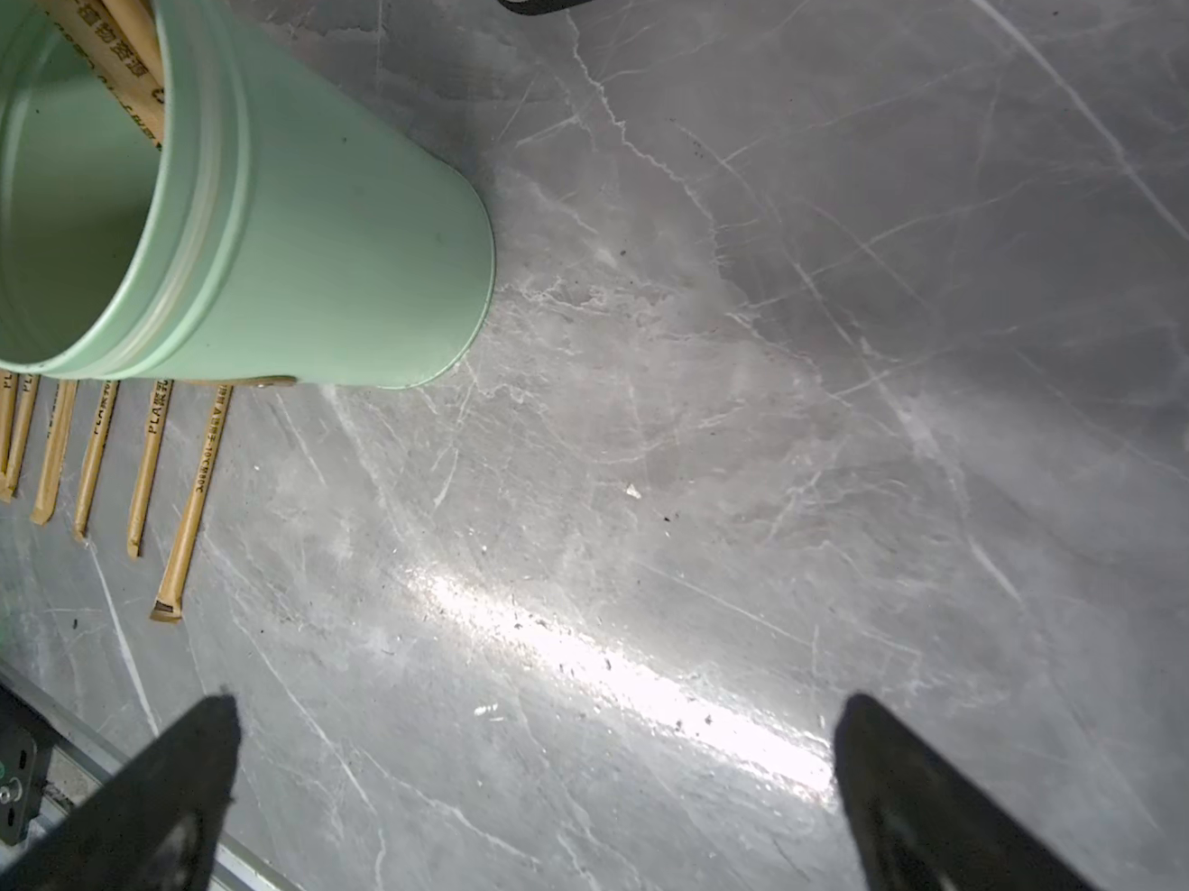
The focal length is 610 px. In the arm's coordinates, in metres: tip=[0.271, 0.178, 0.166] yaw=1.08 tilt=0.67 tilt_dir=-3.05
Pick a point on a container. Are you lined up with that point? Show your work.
Container: pixel (283, 246)
Going straight down, the gripper lands at: (677, 557)
Offset right in the picture ≈ -0.082 m
Offset up in the picture ≈ 0.089 m
Picture right, in the arm's axes = (cos(yaw), sin(yaw)) = (cos(1.08), sin(1.08)) = (0.471, 0.882)
Picture up, in the arm's axes = (-sin(yaw), cos(yaw)) = (-0.882, 0.471)
Move = offset right × picture right + offset up × picture up = -0.082 × (0.471, 0.882) + 0.089 × (-0.882, 0.471) = (-0.117, -0.030) m
Goal = tip + move = (0.271, 0.178) + (-0.117, -0.030) = (0.154, 0.148) m
Length of the move = √((-0.117)² + (-0.030)²) = 0.121 m
Lined up (within 0.02 m)? 0.121 ≥ 0.02, so no
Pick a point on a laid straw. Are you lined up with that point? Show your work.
Laid straw: pixel (169, 603)
Going straight down, the gripper lands at: (677, 557)
Offset right in the picture ≈ -0.279 m
Offset up in the picture ≈ -0.046 m
Picture right, in the arm's axes = (cos(yaw), sin(yaw)) = (cos(1.08), sin(1.08)) = (0.471, 0.882)
Picture up, in the arm's axes = (-sin(yaw), cos(yaw)) = (-0.882, 0.471)
Move = offset right × picture right + offset up × picture up = -0.279 × (0.471, 0.882) + (-0.046) × (-0.882, 0.471) = (-0.091, -0.268) m
Goal = tip + move = (0.271, 0.178) + (-0.091, -0.268) = (0.180, -0.090) m
Length of the move = √((-0.091)² + (-0.268)²) = 0.283 m
Lined up (within 0.02 m)? 0.283 ≥ 0.02, so no
